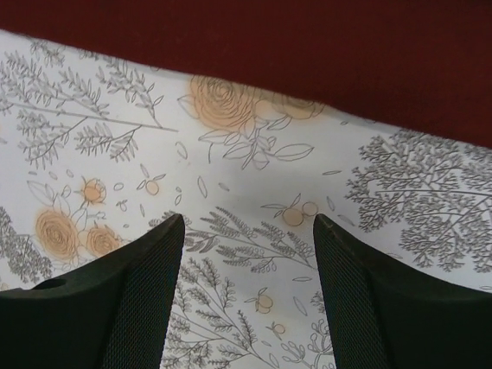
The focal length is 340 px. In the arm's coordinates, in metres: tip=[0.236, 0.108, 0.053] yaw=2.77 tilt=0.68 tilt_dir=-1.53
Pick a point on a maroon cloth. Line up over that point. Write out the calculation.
Maroon cloth: pixel (422, 53)
Where the gripper would land: (272, 194)
Gap right in the image ≈ 0.067 m
Gap up in the image ≈ 0.071 m
Image right, in the arm's axes = (cos(yaw), sin(yaw)) = (cos(2.77), sin(2.77)) = (-0.932, 0.363)
Image up, in the arm's axes = (-sin(yaw), cos(yaw)) = (-0.363, -0.932)
Move = gap right × image right + gap up × image up = 0.067 × (-0.932, 0.363) + 0.071 × (-0.363, -0.932) = (-0.088, -0.042) m
Target = tip + move = (0.236, 0.108) + (-0.088, -0.042) = (0.148, 0.066) m
Length of the move = √((-0.088)² + (-0.042)²) = 0.098 m
Already lined up (within 0.02 m)? 0.098 ≥ 0.02, so no
